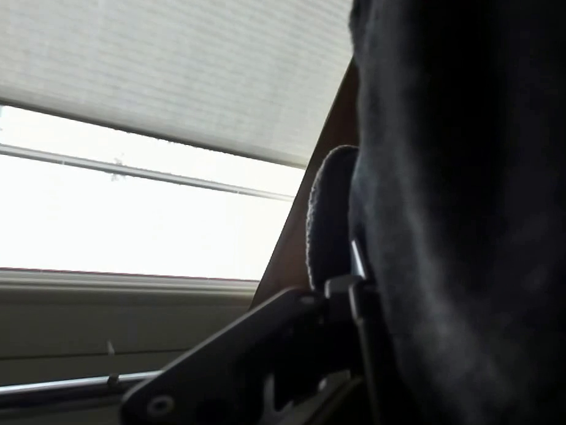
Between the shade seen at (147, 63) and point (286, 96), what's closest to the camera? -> the shade seen at (147, 63)
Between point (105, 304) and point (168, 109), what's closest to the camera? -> point (168, 109)
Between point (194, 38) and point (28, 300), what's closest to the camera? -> point (194, 38)
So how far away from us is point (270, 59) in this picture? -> approx. 117.2 cm
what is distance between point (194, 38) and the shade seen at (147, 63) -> approx. 12.4 cm
